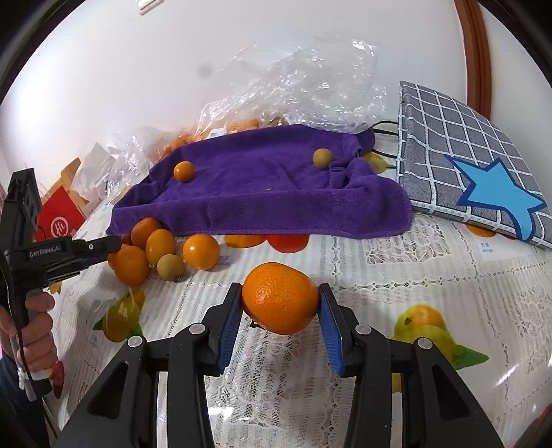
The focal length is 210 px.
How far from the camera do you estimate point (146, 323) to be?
14.7 centimetres

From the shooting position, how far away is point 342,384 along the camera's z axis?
3.73 inches

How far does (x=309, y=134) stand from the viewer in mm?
307

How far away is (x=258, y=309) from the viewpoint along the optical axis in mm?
100

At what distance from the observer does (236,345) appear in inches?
4.98

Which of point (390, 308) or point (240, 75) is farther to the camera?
point (240, 75)

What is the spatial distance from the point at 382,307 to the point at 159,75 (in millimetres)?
706

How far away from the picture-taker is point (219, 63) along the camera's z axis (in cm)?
38.6

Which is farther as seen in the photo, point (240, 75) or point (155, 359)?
point (240, 75)

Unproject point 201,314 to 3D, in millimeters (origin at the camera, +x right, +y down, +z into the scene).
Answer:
(-61, 62, 149)

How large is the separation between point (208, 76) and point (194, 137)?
0.574 feet

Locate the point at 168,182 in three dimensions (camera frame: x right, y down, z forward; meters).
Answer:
(-0.199, -0.095, 0.333)

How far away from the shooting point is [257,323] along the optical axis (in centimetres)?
10.4

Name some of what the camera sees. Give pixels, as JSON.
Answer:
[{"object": "purple terry towel", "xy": [262, 192]}]

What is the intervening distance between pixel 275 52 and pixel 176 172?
362 mm

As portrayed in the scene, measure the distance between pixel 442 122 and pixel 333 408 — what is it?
0.386 meters

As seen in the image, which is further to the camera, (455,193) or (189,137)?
(189,137)

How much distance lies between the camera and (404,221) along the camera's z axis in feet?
0.537
